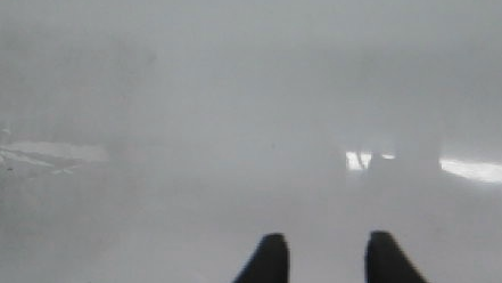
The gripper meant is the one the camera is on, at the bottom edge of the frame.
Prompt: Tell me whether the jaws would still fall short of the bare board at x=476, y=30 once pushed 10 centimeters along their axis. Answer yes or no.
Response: Yes

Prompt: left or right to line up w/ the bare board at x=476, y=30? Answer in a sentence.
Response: To reach the bare board at x=476, y=30, the hand has to go right.

